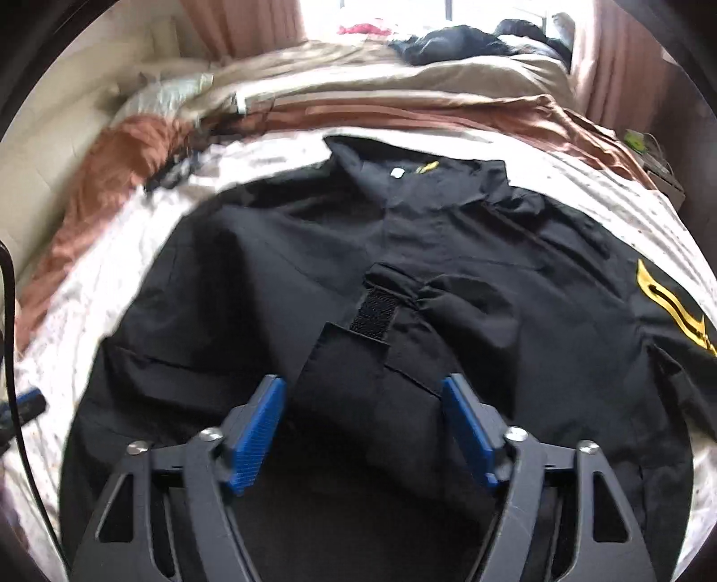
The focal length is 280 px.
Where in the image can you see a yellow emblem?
(668,300)

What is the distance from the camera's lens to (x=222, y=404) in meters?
0.160

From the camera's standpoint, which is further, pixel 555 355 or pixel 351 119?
pixel 351 119

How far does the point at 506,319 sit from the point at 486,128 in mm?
460

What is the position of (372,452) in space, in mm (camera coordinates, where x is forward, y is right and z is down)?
(137, 5, 80)

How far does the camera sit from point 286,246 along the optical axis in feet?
0.793

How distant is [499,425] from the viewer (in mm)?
80

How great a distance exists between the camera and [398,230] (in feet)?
0.813

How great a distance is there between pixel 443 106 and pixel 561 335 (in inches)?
21.92

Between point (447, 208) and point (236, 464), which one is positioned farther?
point (447, 208)

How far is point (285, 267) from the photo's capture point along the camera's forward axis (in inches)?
8.91

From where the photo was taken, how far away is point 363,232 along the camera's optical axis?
0.249 metres

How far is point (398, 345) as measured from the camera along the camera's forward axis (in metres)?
0.176

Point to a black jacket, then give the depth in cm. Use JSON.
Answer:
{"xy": [278, 251], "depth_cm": 23.9}

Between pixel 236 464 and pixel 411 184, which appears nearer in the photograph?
pixel 236 464

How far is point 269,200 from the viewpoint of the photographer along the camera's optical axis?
29.8 centimetres

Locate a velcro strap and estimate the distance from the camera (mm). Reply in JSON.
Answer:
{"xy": [374, 314], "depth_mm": 191}

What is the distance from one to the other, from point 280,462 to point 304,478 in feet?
0.057

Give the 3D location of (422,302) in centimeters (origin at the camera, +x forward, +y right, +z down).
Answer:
(19.6, 4.3, -0.4)

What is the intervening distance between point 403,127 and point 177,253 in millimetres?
439
